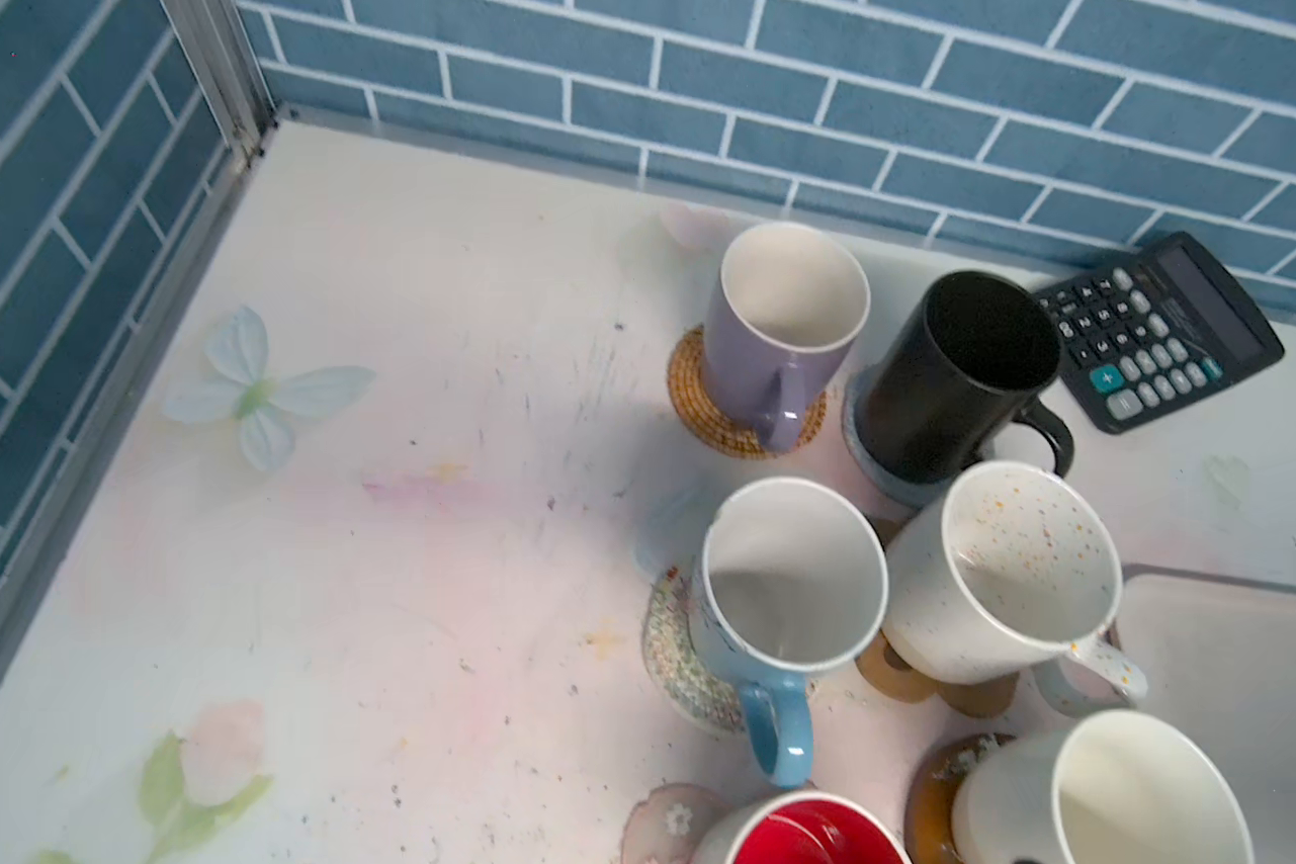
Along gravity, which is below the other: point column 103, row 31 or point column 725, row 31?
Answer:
point column 103, row 31
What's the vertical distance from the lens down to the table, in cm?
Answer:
37.6
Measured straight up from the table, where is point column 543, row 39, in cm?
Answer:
7.0
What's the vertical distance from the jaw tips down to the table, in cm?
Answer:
27.0
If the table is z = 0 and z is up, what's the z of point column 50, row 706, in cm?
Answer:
0.0
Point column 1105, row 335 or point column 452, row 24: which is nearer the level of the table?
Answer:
point column 1105, row 335
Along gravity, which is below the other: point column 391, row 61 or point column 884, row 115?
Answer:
point column 391, row 61
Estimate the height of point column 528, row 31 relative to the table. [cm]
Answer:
7.3
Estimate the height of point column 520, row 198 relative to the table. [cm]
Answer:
0.0
